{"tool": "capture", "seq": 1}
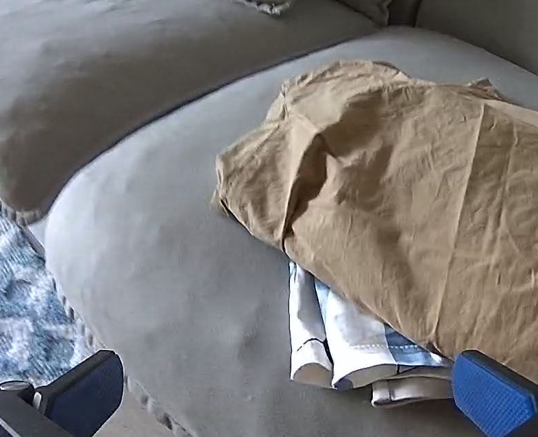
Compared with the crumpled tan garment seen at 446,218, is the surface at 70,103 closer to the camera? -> nope
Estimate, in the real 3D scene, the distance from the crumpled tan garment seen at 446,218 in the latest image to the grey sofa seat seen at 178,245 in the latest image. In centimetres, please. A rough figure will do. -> Around 19 cm.
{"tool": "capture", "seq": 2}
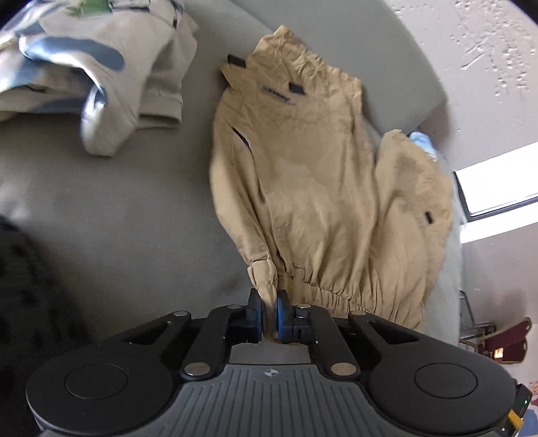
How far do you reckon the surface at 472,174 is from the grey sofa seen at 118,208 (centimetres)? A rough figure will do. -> The distance is about 122 cm.
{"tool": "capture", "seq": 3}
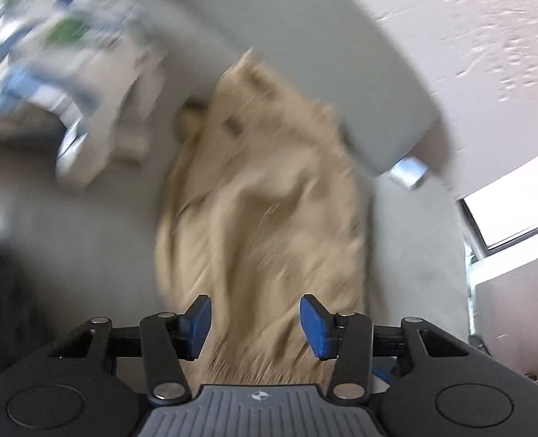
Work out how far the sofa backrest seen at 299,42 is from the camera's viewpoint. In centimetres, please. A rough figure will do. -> Estimated at 56 cm.
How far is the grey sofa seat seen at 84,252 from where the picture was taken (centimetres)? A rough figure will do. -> About 19 cm.
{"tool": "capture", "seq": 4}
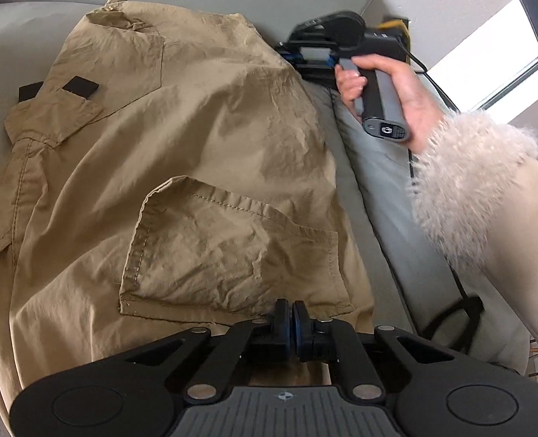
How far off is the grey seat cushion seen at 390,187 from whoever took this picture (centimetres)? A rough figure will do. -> Roughly 31 cm.
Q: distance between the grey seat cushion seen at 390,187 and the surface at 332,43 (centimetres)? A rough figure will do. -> It comes to 18 cm.
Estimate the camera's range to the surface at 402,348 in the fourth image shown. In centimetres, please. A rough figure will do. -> 7 cm, roughly.
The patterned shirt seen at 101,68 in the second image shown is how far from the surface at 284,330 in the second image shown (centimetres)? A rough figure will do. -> I get 17 cm.
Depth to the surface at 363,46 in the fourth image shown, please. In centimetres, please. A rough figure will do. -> Close to 26 cm.
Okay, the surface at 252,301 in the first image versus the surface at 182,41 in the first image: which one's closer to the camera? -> The nearer one is the surface at 252,301 in the first image.
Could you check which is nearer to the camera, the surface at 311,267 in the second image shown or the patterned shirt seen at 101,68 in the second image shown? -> The patterned shirt seen at 101,68 in the second image shown, I think.
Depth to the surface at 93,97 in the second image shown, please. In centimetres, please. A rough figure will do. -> 10 cm from the camera.
